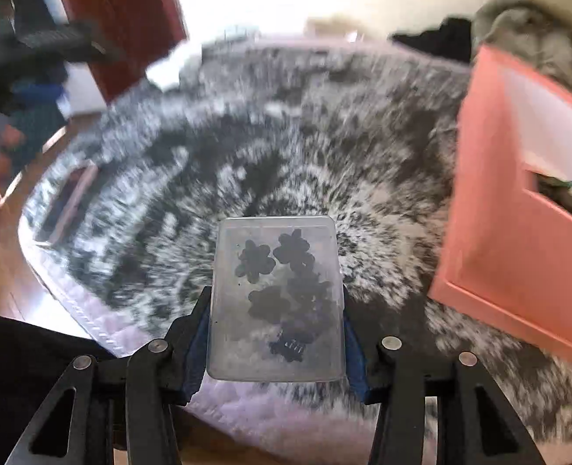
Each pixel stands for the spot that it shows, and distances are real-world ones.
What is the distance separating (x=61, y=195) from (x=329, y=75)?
452mm

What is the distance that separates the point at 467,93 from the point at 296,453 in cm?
47.7

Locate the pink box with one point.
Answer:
(512, 243)

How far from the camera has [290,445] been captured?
185 millimetres

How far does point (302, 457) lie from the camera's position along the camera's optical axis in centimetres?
18.0

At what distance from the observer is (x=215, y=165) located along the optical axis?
0.358 metres

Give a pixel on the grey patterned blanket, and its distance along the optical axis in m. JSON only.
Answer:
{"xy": [324, 138], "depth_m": 0.362}

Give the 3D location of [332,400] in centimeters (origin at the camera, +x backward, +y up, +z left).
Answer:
(-19.8, -11.7, -3.3)

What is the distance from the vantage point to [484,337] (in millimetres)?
212

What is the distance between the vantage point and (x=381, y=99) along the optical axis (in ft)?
1.323

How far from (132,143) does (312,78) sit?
0.292 m

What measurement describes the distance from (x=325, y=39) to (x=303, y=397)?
632mm

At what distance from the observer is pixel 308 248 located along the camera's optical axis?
102 millimetres

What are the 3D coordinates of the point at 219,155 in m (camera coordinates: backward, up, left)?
(-0.367, 0.091, 0.079)

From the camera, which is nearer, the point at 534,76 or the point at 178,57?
the point at 534,76

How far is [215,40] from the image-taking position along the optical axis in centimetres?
64.4

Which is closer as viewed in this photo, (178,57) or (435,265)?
(435,265)

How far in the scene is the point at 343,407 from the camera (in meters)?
0.194

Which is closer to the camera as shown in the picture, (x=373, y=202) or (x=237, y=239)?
(x=237, y=239)
